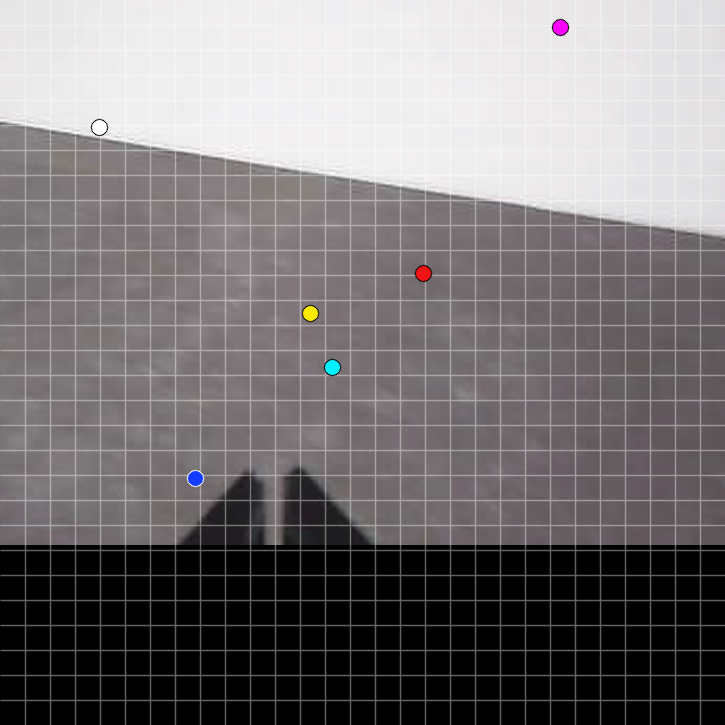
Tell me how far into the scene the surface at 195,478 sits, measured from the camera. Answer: 428 mm
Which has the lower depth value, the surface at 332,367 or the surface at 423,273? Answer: The surface at 332,367
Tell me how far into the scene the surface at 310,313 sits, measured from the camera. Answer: 578 mm
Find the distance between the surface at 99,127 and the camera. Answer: 808 mm
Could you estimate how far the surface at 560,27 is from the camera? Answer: 699 mm
